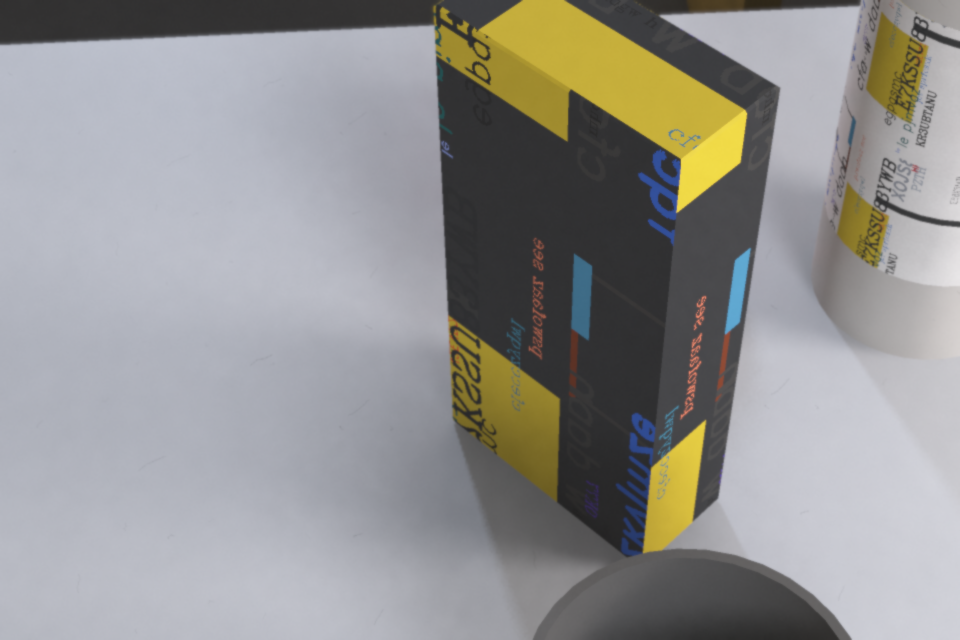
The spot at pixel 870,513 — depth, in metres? 0.591 meters.
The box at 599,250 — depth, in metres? 0.486 meters.
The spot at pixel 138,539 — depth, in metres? 0.589 meters.
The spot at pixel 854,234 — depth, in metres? 0.609 meters.
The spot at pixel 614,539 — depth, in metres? 0.579 meters.
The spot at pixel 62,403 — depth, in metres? 0.627 meters.
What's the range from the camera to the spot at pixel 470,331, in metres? 0.570 meters.
